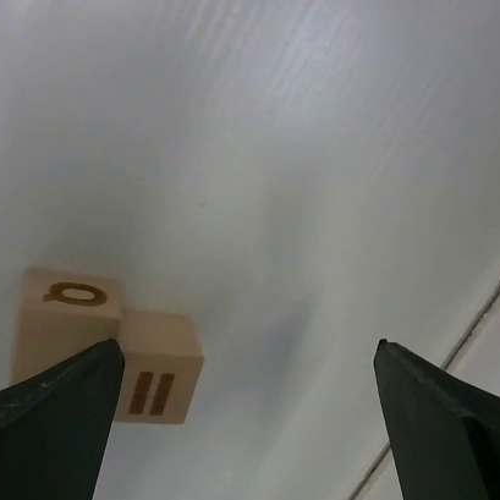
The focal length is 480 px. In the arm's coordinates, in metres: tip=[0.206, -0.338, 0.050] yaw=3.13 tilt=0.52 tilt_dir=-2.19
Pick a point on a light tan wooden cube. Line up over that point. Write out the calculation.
Light tan wooden cube: pixel (160, 345)
Going straight down, the gripper lands at: (214, 293)
Error right in the image: about -0.024 m
Error up in the image: about -0.006 m
Image right, in the arm's axes = (cos(yaw), sin(yaw)) = (cos(3.13), sin(3.13)) = (-1.000, 0.012)
Image up, in the arm's axes = (-sin(yaw), cos(yaw)) = (-0.012, -1.000)
Move = error right * image right + error up * image up = -0.024 * (-1.000, 0.012) + (-0.006) * (-0.012, -1.000) = (0.024, 0.006) m
New position = tip + move = (0.206, -0.338) + (0.024, 0.006) = (0.230, -0.332) m
Distance to move = sqrt(0.024^2 + 0.006^2) = 0.025 m
Lined up already (within 0.02 m)? 0.025 >= 0.02, so no
